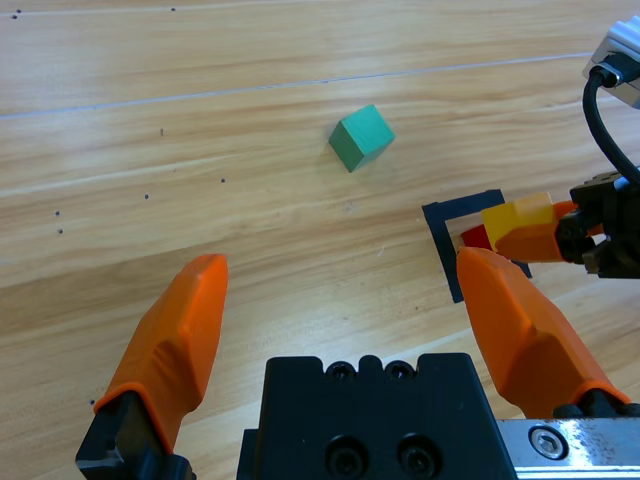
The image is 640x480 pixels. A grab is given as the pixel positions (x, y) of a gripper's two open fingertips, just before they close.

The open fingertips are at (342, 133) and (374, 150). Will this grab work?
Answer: No

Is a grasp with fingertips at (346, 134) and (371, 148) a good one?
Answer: No

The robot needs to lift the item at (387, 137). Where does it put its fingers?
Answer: [[338, 113], [377, 174]]

